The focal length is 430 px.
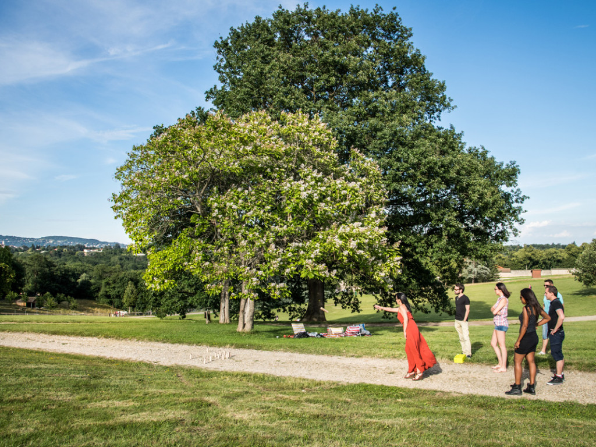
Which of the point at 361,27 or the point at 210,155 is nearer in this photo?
the point at 210,155

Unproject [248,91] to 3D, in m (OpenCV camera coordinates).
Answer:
(-2.89, -7.79, 25.59)

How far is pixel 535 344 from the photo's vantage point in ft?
28.6

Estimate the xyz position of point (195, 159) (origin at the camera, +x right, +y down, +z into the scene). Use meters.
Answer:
(-4.42, -2.77, 18.70)

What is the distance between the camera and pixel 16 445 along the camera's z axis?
5.39 meters

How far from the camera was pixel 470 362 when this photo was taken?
40.4 feet

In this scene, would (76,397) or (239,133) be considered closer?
(76,397)

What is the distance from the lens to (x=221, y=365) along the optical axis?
12.6m

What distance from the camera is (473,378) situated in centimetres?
1048

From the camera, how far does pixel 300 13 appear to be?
2803 centimetres

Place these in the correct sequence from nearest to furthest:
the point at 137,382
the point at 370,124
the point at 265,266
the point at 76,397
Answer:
the point at 76,397 → the point at 137,382 → the point at 265,266 → the point at 370,124

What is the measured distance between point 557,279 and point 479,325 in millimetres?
59326

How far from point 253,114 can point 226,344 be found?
10382 mm

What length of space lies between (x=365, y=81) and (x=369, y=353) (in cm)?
1713

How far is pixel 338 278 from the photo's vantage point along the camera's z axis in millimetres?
22906

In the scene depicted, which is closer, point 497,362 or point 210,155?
point 497,362

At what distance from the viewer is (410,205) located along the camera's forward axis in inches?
988

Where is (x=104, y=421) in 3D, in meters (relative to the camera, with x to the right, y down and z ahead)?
(-2.86, 2.93, 6.43)

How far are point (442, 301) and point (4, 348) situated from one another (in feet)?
81.7

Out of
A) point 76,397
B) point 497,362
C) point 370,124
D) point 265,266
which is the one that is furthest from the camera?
point 370,124

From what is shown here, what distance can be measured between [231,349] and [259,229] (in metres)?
5.04

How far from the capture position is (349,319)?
46.6 meters

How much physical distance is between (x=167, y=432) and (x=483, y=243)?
22541 millimetres
